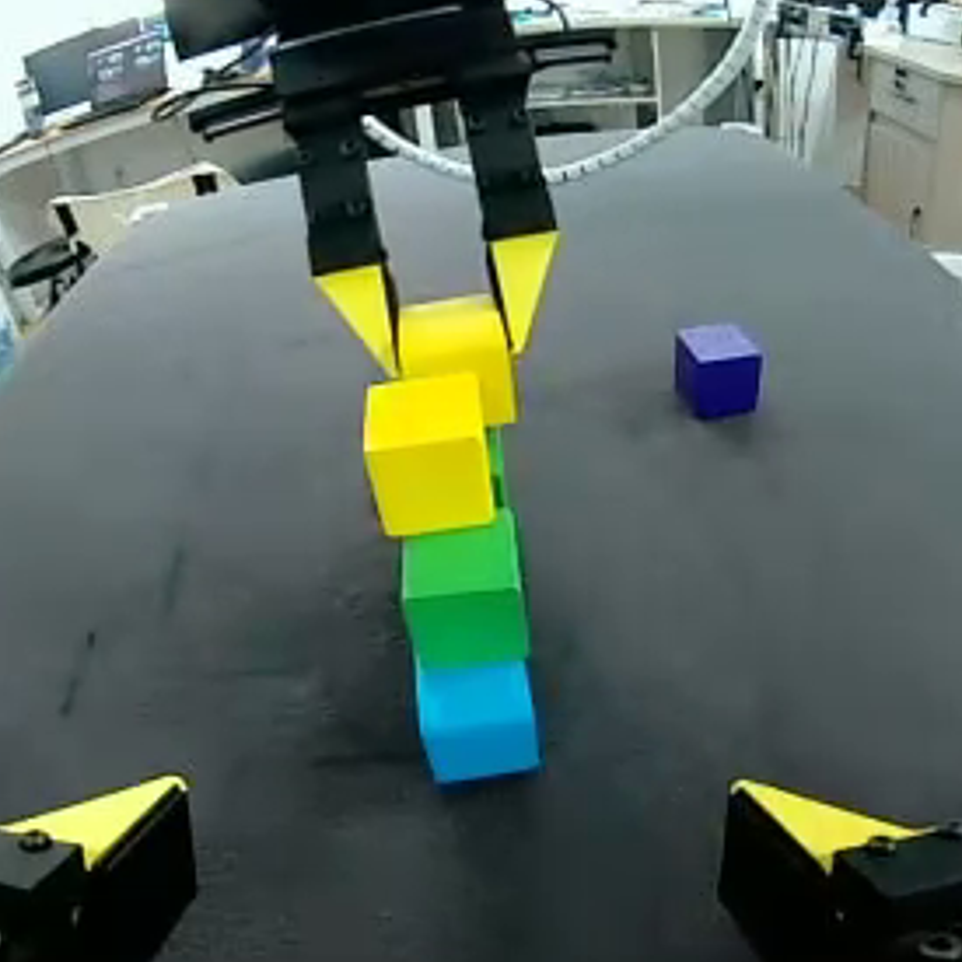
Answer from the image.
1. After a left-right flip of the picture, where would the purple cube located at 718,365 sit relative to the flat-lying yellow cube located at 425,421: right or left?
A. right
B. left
B
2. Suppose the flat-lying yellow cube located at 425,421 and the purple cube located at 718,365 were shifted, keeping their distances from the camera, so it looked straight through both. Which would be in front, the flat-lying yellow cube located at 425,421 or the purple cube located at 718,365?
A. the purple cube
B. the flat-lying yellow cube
B
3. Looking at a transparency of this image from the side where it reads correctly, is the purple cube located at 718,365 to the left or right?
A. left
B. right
B
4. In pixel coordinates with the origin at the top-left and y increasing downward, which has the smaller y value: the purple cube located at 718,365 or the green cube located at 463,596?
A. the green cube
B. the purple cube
B
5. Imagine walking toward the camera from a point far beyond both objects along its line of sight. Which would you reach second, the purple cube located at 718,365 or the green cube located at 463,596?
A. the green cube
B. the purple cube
A
